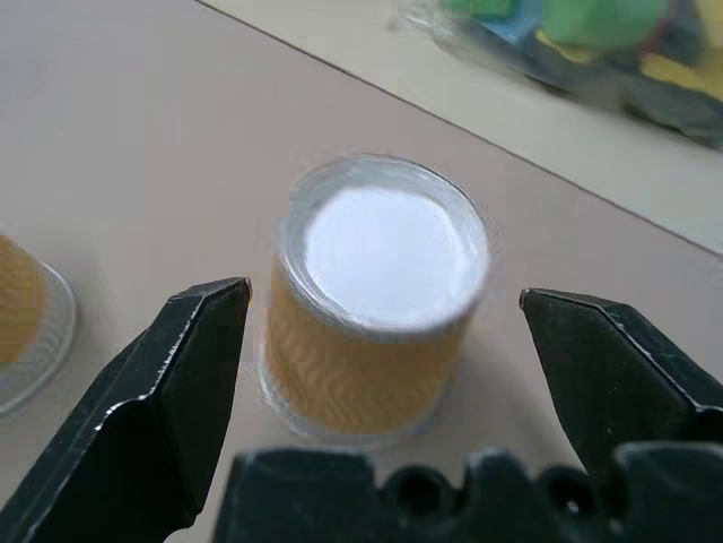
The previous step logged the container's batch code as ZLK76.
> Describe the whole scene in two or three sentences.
A black two-fingered gripper is positioned around a cylindrical container with a pale, shiny top and an orange-tan band, standing on a light surface. Part of a similar container is visible at the left edge. At the top right, a clear plastic bag holds colourful pieces.
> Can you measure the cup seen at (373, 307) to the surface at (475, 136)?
0.18 metres
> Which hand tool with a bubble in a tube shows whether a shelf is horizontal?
A spirit level
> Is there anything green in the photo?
Yes, there is.
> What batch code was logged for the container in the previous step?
ZLK76
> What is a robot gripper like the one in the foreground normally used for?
It is used to grasp and hold objects so they can be moved.
